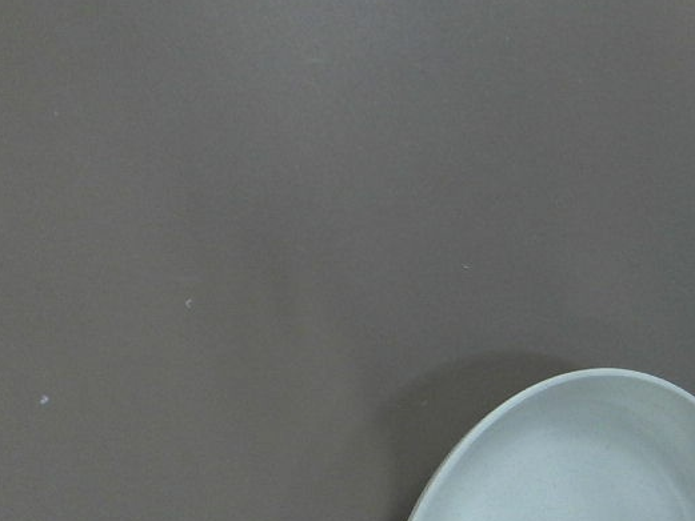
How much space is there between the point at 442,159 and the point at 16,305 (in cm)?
17.0

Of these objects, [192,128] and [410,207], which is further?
[410,207]

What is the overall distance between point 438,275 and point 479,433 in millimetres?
66

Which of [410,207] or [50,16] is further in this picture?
[410,207]

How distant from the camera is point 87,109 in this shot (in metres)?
0.221

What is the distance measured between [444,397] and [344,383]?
0.044 m

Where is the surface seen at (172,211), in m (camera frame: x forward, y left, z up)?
(0.227, 0.063, 0.018)

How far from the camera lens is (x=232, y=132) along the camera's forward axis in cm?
23.7

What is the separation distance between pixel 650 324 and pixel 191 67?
23.7 cm

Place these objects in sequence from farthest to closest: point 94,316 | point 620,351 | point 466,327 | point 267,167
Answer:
point 620,351
point 466,327
point 267,167
point 94,316

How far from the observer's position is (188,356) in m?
0.223

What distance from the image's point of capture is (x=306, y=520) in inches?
9.05

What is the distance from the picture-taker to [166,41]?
0.233 meters

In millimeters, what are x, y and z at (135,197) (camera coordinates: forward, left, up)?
(223, 75, 22)

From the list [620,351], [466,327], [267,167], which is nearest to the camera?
[267,167]

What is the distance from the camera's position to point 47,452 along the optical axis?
0.205 m

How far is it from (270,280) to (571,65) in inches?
7.13

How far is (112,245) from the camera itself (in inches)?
8.62

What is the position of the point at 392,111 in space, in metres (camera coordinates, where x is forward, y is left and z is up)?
(0.261, -0.019, 0.063)

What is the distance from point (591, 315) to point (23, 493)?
23.7cm

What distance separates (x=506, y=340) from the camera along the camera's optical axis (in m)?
0.267

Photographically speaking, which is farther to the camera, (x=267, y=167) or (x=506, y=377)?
(x=506, y=377)

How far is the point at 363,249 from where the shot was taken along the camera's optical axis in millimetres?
249
